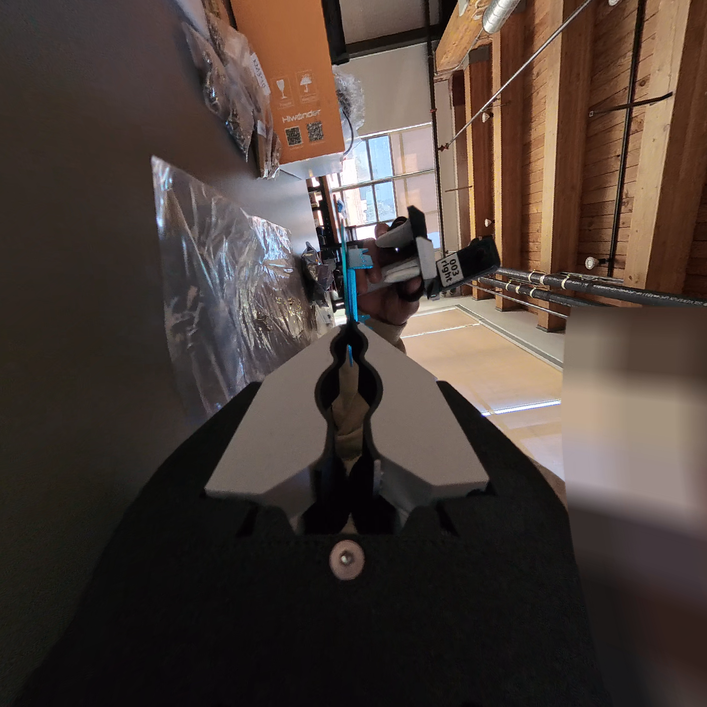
Prompt: How much greater is the camera distance to the spot at pixel (585,255) than to the spot at pixel (113,663) in mm?
Response: 3361 mm

Prompt: Hey, which is nearer the camera, the spot at pixel (137,36) or the spot at pixel (301,298)?
Response: the spot at pixel (137,36)

Prompt: Compute the depth of the spot at pixel (141,619) in camera coordinates. In mm, please.
Response: 43 mm

Prompt: Which of these is closer to the viewer: the spot at pixel (2,260) or the spot at pixel (630,206)?
Response: the spot at pixel (2,260)

